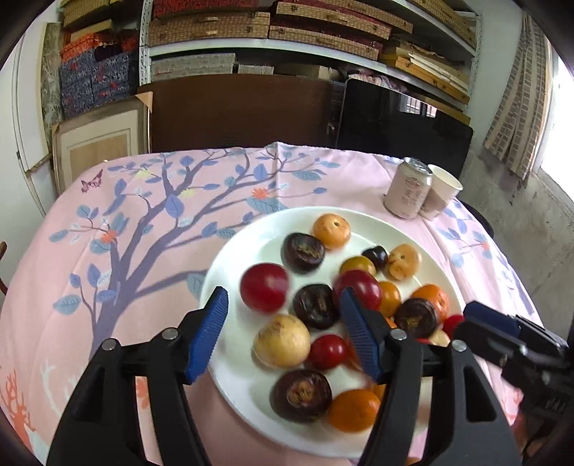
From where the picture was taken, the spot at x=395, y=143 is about 95.7 cm away.
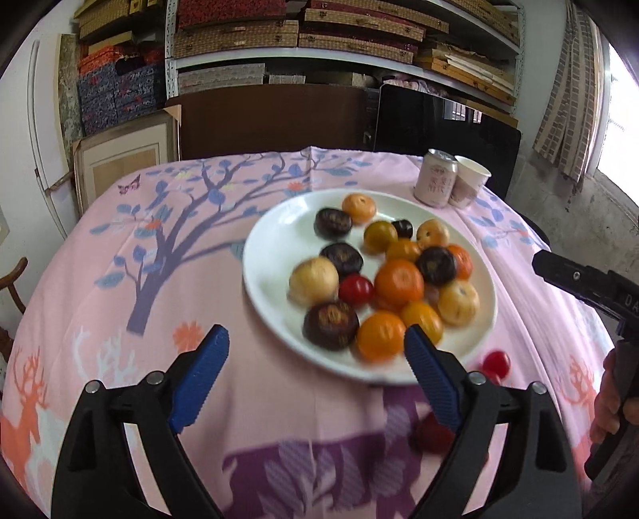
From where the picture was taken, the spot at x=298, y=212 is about 28.9 cm away.
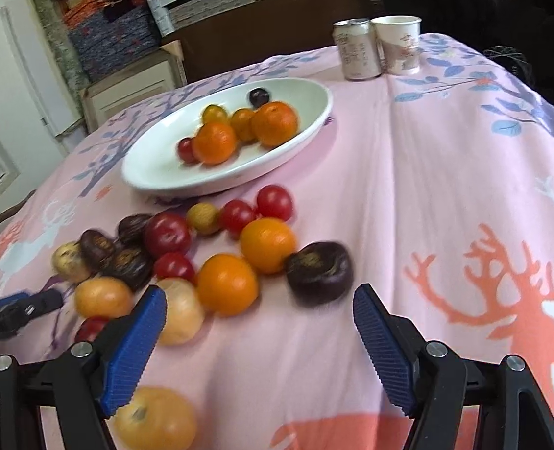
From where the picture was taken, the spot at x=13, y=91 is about 91.3 cm away.
